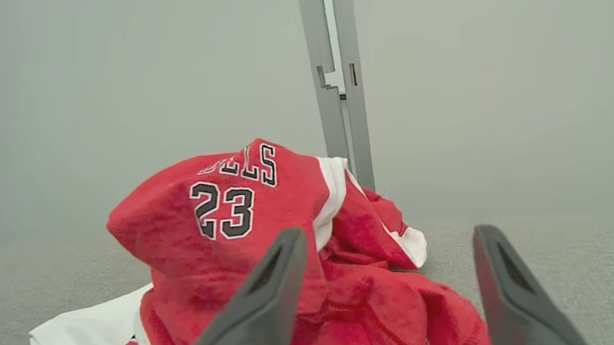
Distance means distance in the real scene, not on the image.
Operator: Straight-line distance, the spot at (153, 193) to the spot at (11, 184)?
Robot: 36.1 inches
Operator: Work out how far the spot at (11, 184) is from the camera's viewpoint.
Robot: 38.8 inches
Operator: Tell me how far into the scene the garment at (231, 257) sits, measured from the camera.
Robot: 9.0 inches
